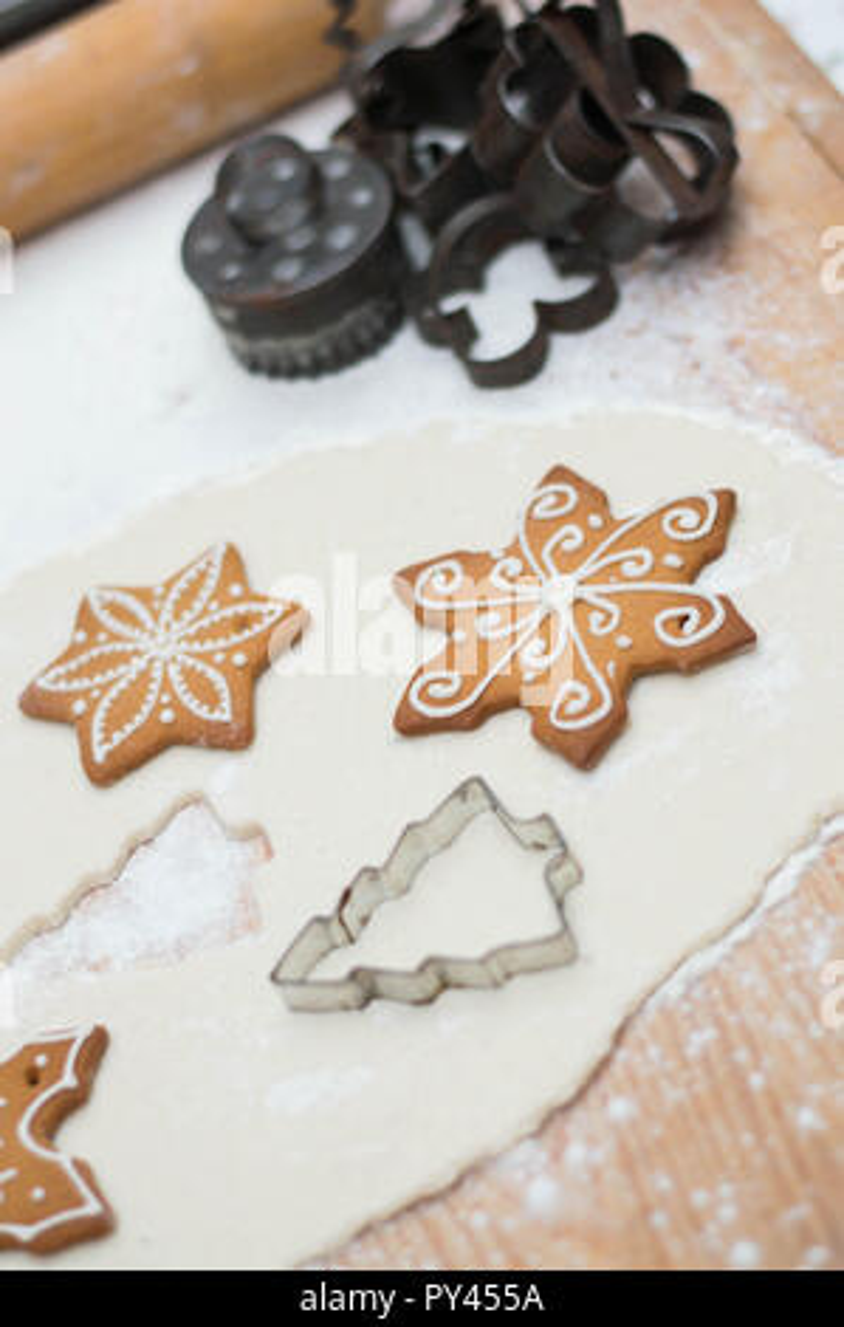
camera to the gingerbread star cookie at (571, 616) distance pls
(Unit: millimeters) Leave out the unit.
457

Looking from the camera, how much further away is the point at (726, 244) than the point at (825, 636)? (Unit: millimeters) Leave out the unit.
80

200mm: is the metal cookie cutter at (399, 887) farther than that from the camera? (yes/no)
yes

How far into the scene is the point at (647, 1102), counting from the camera? (Unit: millimeters) Leave out the unit.
411

Does the point at (597, 1133) fall at a range of less than 200mm from the camera? (yes/no)
no

